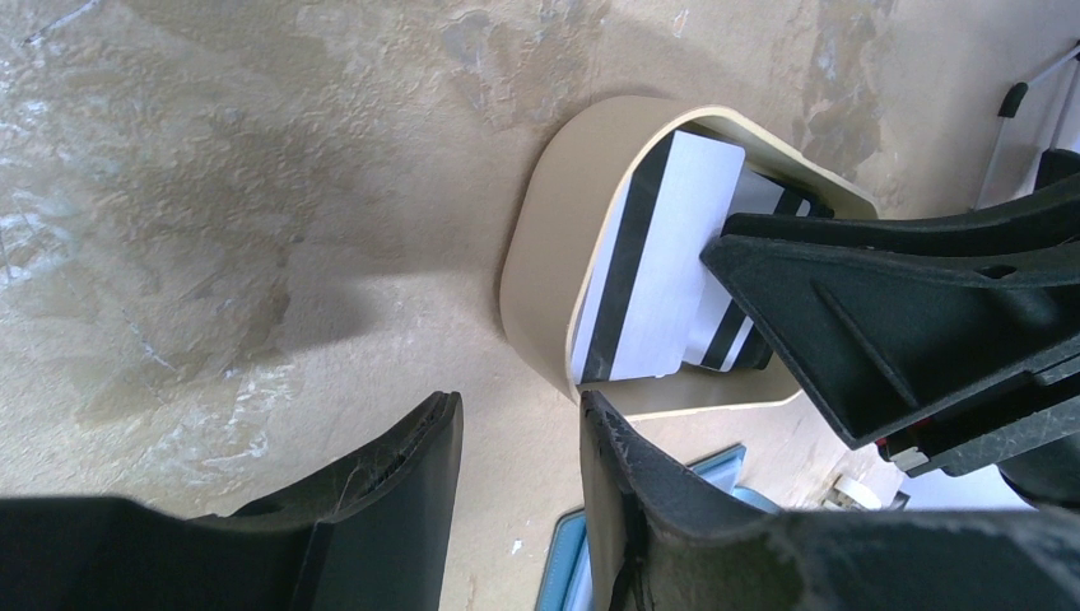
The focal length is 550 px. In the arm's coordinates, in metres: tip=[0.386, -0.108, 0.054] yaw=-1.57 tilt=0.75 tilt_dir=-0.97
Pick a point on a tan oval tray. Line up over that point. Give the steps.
Tan oval tray: pixel (601, 143)
Going straight down, the gripper lands at: (443, 341)
Error right in the image ~ 0.039 m
Error up in the image ~ 0.063 m
Image right, in the arm's axes = (cos(yaw), sin(yaw)) = (cos(-1.57), sin(-1.57)) = (0.001, -1.000)
Image up, in the arm's axes = (-sin(yaw), cos(yaw)) = (1.000, 0.001)
Move = error right * image right + error up * image up = 0.039 * (0.001, -1.000) + 0.063 * (1.000, 0.001) = (0.063, -0.039) m
Goal = tip + move = (0.386, -0.108) + (0.063, -0.039) = (0.449, -0.147) m
Distance to move = sqrt(0.063**2 + (-0.039)**2) = 0.074 m
Already lined up (within 0.02 m)? 0.074 >= 0.02, so no
